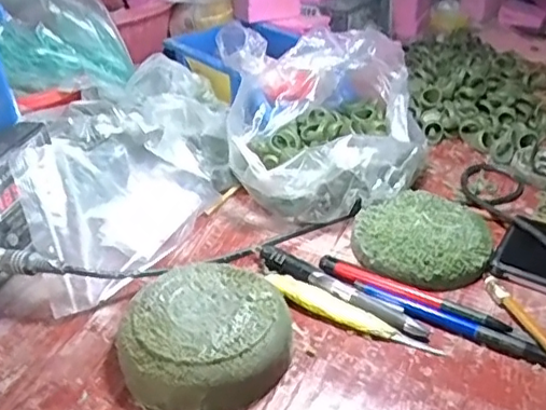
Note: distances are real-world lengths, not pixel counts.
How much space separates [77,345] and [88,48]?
31.0 cm

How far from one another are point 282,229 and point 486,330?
0.185 m

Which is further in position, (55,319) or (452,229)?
(452,229)

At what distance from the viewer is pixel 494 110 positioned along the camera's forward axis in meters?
0.662

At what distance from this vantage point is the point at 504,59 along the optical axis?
0.786m

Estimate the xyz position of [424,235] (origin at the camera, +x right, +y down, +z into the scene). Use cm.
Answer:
(11.5, 2.3, 46.1)

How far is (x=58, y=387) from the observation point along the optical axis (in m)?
0.379

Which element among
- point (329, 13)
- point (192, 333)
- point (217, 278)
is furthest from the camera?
point (329, 13)

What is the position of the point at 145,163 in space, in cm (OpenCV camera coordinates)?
(-11.2, -3.6, 54.5)

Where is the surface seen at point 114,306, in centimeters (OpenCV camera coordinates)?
(-11.1, 7.1, 43.6)

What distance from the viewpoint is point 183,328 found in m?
0.370

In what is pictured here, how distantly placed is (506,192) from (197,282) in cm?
31.2

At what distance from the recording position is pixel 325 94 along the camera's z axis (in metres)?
0.607

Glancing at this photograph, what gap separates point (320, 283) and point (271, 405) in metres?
0.105

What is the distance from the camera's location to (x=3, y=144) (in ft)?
1.468

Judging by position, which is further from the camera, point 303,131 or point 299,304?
point 303,131

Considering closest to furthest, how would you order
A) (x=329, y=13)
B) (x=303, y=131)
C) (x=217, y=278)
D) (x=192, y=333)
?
1. (x=192, y=333)
2. (x=217, y=278)
3. (x=303, y=131)
4. (x=329, y=13)

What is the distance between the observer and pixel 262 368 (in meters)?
0.360

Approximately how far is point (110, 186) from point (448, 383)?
0.314 m

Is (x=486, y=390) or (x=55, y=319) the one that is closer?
(x=486, y=390)

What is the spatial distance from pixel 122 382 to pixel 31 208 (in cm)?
14.1

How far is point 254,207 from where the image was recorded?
53.7 cm

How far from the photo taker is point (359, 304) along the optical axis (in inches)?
16.71
